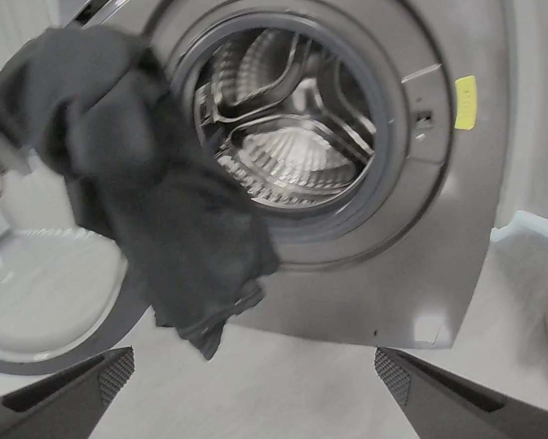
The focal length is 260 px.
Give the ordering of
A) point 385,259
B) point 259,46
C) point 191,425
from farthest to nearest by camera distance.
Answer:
1. point 259,46
2. point 191,425
3. point 385,259

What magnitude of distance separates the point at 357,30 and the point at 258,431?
2.182 feet

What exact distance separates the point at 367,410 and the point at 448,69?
55.7 cm

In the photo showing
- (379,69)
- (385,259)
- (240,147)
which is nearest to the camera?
(379,69)

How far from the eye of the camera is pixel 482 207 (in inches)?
11.22

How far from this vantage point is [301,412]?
45.0cm

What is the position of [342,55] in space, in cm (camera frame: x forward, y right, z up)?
(25.3, 7.8, 17.8)

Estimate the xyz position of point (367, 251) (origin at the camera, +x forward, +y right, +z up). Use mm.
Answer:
(386, 143, -49)

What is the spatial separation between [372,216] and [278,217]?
0.176m

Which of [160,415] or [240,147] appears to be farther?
[240,147]

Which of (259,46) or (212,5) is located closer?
(212,5)

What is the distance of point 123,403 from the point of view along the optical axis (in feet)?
1.684

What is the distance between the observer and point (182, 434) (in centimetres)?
44.1

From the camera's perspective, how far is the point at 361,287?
0.427 m

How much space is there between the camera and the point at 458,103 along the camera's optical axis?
23.5 centimetres

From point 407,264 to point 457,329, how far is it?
0.678 ft

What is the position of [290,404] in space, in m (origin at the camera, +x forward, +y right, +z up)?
(0.469, 0.041, -0.382)

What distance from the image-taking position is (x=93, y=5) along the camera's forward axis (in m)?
0.271

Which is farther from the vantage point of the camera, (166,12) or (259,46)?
(259,46)

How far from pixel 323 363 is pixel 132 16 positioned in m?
0.730

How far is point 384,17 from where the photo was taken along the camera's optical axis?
0.709 feet

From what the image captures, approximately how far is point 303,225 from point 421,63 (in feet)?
0.900

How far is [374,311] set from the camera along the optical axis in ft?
1.477
